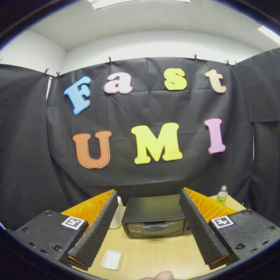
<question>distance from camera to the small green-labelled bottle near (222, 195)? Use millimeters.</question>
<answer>529 millimeters</answer>
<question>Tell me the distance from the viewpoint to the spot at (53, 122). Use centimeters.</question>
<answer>90.8 centimeters</answer>
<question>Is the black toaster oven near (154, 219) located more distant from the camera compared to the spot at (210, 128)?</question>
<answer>No</answer>
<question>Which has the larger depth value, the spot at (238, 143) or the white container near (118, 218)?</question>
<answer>The spot at (238, 143)</answer>
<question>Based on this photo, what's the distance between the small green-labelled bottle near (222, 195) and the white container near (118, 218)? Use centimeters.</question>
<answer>60.8 centimeters</answer>
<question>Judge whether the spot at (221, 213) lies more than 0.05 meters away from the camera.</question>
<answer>Yes</answer>
